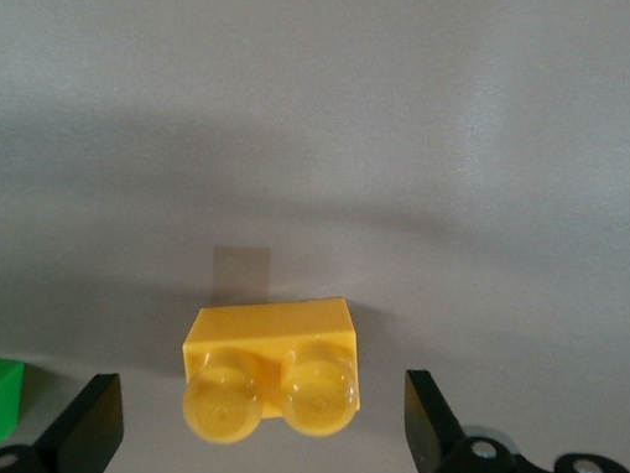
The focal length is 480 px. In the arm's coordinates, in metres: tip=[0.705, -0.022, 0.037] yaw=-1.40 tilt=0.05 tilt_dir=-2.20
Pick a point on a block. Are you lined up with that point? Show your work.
Block: pixel (260, 360)
Where the gripper would land: (267, 353)
Offset right in the image ≈ -0.003 m
Offset up in the image ≈ -0.002 m
Image right, in the arm's axes = (cos(yaw), sin(yaw)) = (cos(-1.40), sin(-1.40)) = (0.170, -0.985)
Image up, in the arm's axes = (-sin(yaw), cos(yaw)) = (0.985, 0.170)
Move = offset right × image right + offset up × image up = -0.003 × (0.170, -0.985) + (-0.002) × (0.985, 0.170) = (-0.002, 0.003) m
Goal = tip + move = (0.705, -0.022) + (-0.002, 0.003) = (0.703, -0.019) m
Distance to move = √((-0.002)² + 0.003²) = 0.004 m
Lined up (within 0.02 m)? 0.004 < 0.02, so yes
